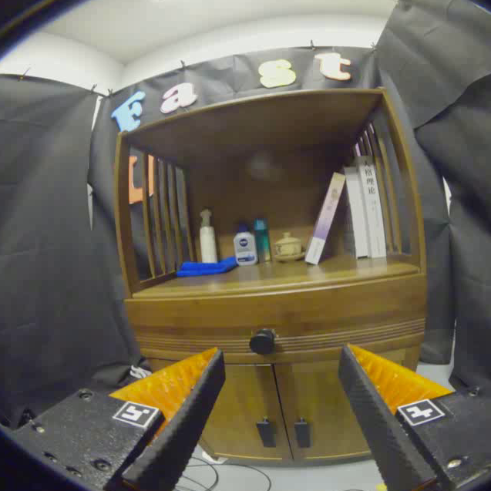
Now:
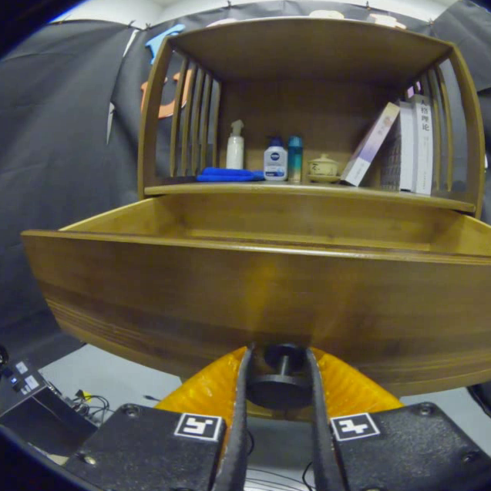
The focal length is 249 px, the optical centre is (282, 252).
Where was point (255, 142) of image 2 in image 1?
[224, 229]
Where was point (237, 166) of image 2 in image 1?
[212, 255]
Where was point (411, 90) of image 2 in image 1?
[358, 146]
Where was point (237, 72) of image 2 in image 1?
[196, 159]
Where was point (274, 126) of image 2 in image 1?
[238, 208]
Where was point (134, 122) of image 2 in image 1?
[112, 208]
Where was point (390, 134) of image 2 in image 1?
[340, 205]
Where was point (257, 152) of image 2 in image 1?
[228, 239]
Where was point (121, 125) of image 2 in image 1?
[101, 208]
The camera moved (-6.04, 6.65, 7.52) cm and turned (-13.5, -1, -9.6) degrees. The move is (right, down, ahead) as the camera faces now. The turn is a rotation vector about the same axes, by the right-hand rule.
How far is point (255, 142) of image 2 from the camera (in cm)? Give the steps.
Match in image 1: (224, 229)
Lens distortion: too large to triangulate
Depth by eye ~ 63.0 cm
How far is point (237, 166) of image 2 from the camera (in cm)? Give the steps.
Match in image 1: (212, 255)
Lens distortion: too large to triangulate
Depth by eye ~ 61.4 cm
